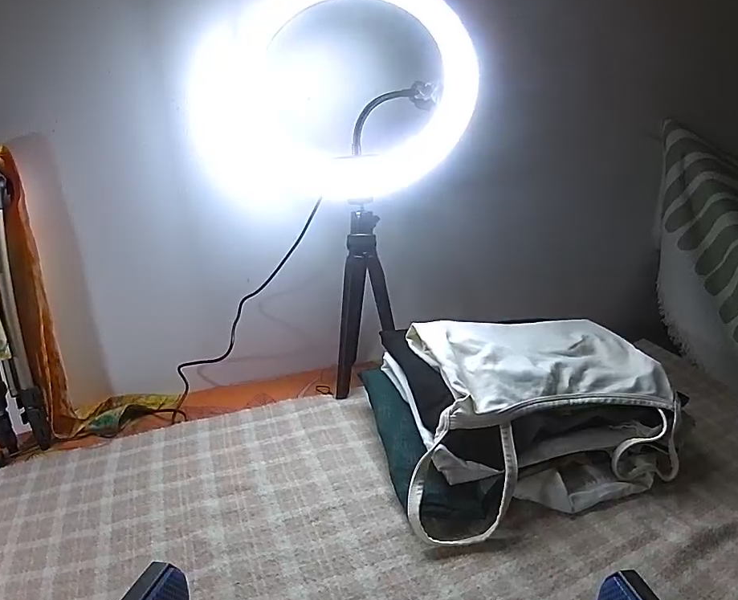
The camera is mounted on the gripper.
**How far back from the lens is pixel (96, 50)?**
0.418 m

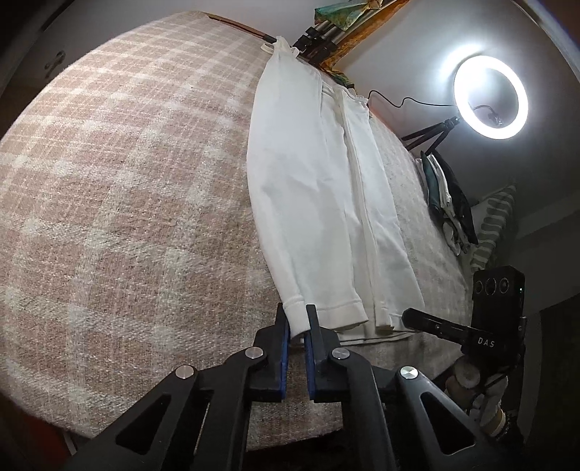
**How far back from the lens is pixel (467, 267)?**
0.658 m

